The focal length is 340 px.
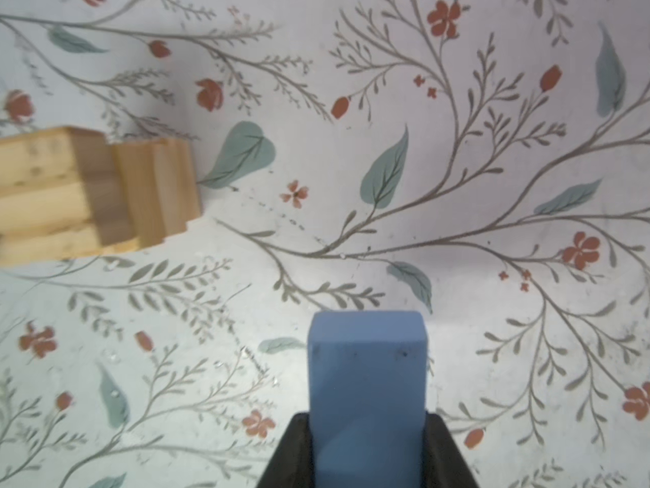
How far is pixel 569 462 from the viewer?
15.1 centimetres

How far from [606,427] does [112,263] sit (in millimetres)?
235

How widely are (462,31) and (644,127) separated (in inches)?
3.27

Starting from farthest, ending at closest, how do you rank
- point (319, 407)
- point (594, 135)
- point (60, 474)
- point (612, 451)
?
point (60, 474) → point (612, 451) → point (594, 135) → point (319, 407)

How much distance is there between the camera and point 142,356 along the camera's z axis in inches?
6.58

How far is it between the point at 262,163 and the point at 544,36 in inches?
4.79

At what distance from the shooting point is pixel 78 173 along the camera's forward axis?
0.092m

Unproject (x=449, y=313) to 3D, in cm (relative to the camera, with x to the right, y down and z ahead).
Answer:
(5.6, 2.9, 14.6)

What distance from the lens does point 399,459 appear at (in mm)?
82

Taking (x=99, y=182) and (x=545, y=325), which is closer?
(x=99, y=182)

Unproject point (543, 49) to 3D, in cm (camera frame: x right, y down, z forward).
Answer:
(8.6, -7.2, 12.3)

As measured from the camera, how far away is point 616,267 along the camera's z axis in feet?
0.437

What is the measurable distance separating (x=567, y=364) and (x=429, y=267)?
78 mm

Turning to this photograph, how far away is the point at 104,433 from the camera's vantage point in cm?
17.7

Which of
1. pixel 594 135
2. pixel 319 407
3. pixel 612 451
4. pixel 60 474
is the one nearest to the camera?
pixel 319 407

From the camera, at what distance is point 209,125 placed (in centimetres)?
14.5

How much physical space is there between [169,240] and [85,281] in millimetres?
42

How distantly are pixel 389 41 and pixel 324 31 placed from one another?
0.025 meters

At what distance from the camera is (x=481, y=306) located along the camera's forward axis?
144 millimetres

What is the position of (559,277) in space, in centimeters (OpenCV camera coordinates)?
(10.3, 1.4, 13.7)

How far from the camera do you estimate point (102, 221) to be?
0.318 ft

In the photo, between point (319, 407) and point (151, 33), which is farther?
point (151, 33)

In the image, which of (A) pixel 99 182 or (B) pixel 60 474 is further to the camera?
(B) pixel 60 474
